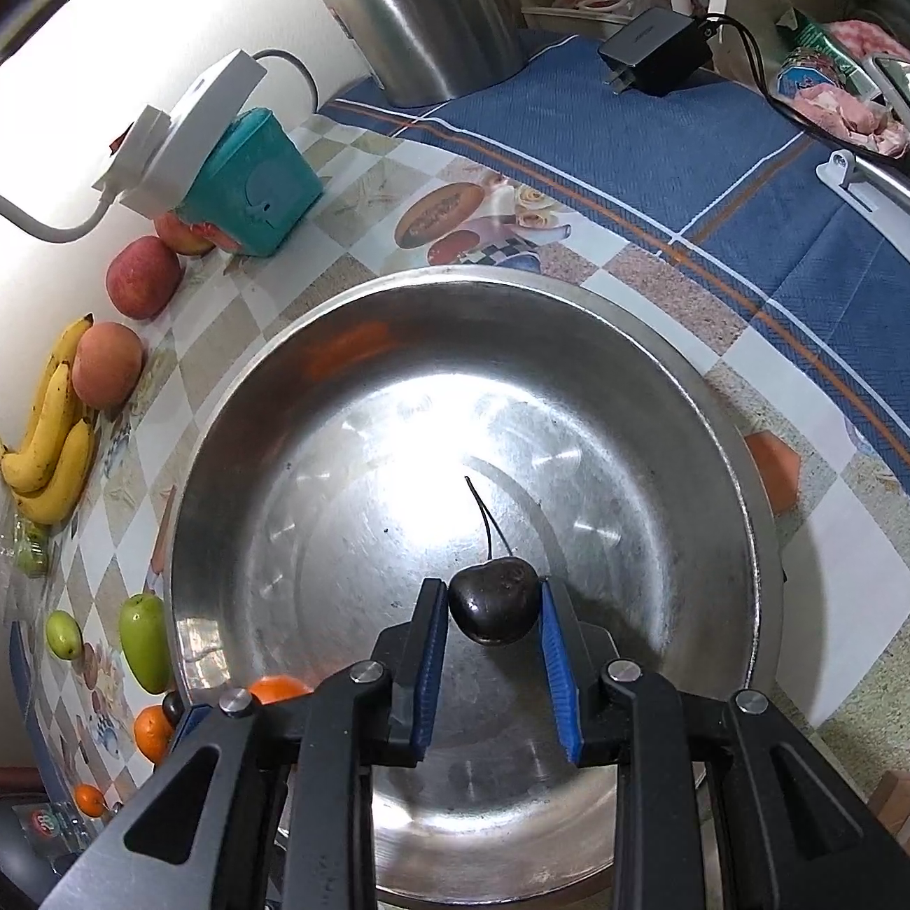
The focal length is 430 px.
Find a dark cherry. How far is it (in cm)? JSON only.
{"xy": [495, 603], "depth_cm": 11.6}
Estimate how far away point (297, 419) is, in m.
0.178
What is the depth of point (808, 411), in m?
0.123
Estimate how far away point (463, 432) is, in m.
0.161
